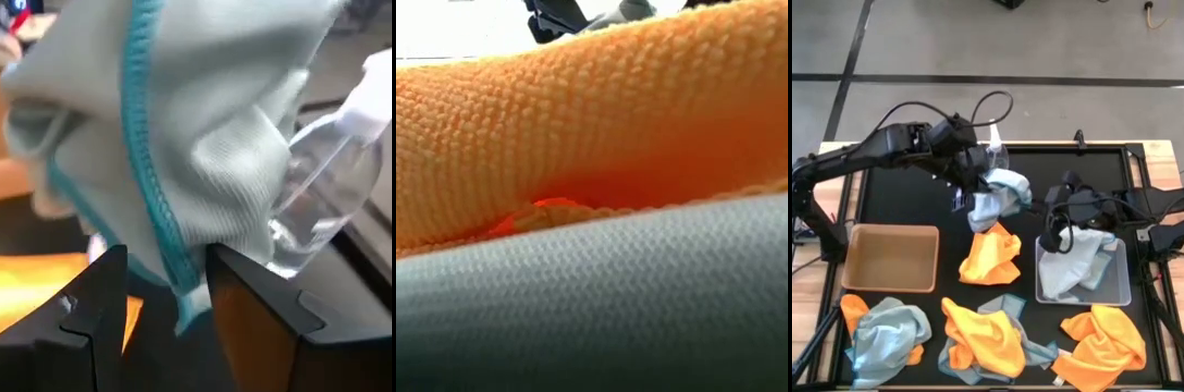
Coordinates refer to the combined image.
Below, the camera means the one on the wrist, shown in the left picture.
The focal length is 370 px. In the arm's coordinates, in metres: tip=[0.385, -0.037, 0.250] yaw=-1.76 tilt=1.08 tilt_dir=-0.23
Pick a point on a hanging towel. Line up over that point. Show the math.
Hanging towel: at (166, 124)
Spot straight below the gripper: (178, 265)
Offset right in the picture ≈ -0.006 m
Offset up in the picture ≈ 0.025 m
Picture right, in the arm's axes = (cos(yaw), sin(yaw)) = (cos(-1.76), sin(-1.76)) = (-0.188, -0.982)
Picture up, in the arm's axes = (-sin(yaw), cos(yaw)) = (0.982, -0.188)
Move = offset right × picture right + offset up × picture up = -0.006 × (-0.188, -0.982) + 0.025 × (0.982, -0.188) = (0.026, 0.001) m
Goal = tip + move = (0.385, -0.037) + (0.026, 0.001) = (0.411, -0.036) m
Distance to move = √(0.026² + 0.001²) = 0.026 m
Already lined up (within 0.02 m)? 0.026 ≥ 0.02, so no
